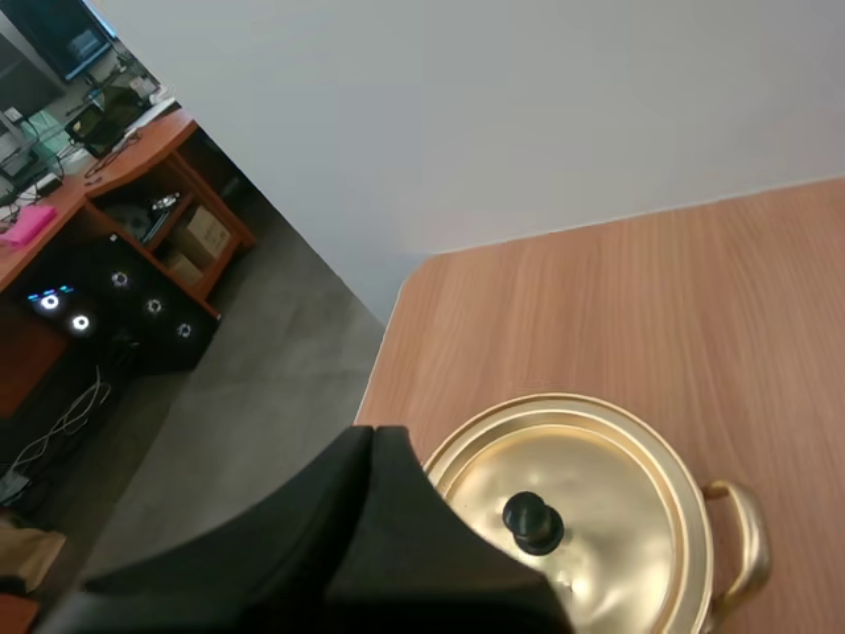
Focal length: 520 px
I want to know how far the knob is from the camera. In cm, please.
25.4
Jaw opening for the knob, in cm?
3.5
